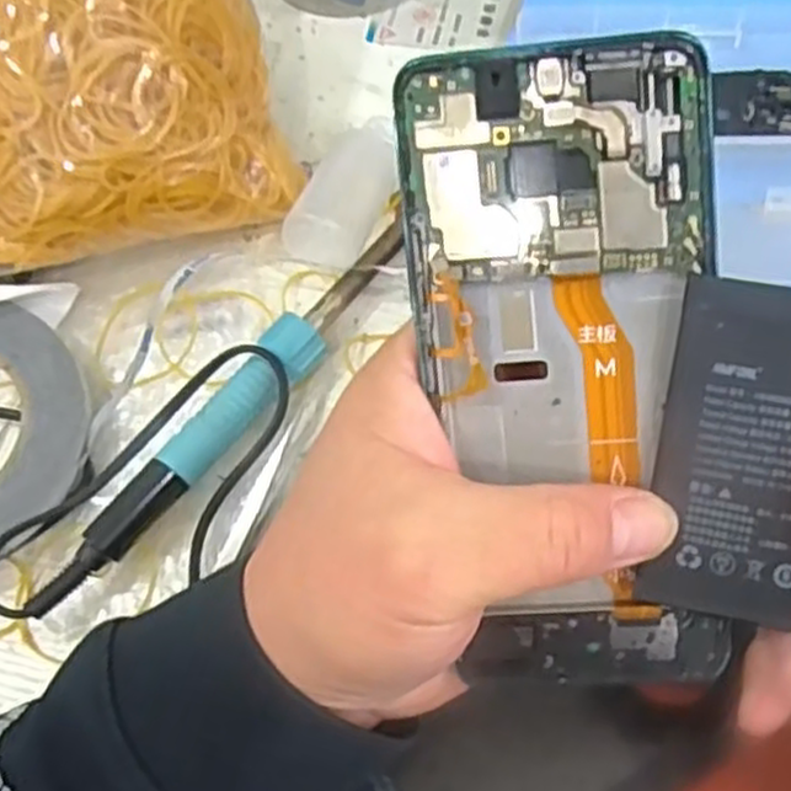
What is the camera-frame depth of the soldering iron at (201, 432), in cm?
37.2
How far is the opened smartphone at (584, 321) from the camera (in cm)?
22.7
